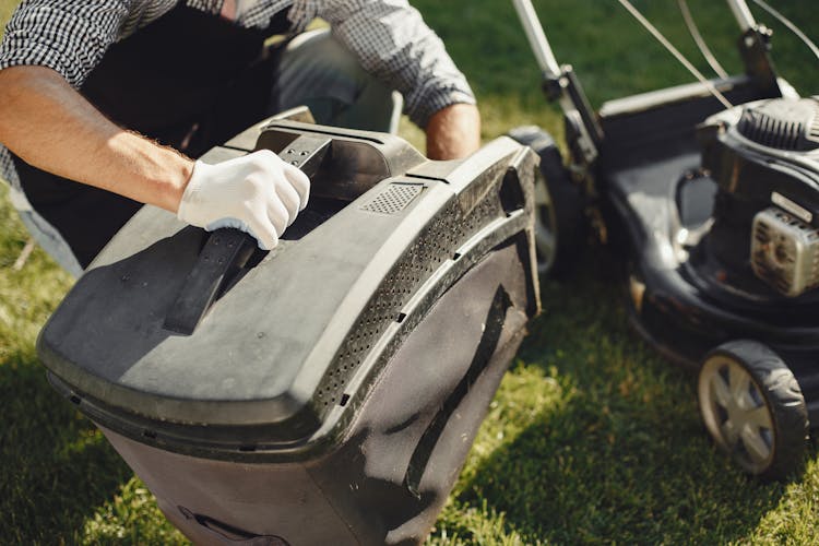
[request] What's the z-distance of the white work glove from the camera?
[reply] 1.19 meters.
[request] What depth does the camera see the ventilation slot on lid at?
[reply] 1.21 meters.
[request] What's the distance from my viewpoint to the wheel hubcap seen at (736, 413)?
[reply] 1.43 meters.
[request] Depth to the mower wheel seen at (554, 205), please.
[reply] 1.73 meters.
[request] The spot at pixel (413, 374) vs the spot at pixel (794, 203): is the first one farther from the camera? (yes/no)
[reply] No.
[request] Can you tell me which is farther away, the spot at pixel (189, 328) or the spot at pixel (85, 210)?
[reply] The spot at pixel (85, 210).
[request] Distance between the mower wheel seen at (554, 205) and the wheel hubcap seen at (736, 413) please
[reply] 0.43 meters.
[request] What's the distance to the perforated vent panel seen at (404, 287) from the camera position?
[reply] 1.16 meters.
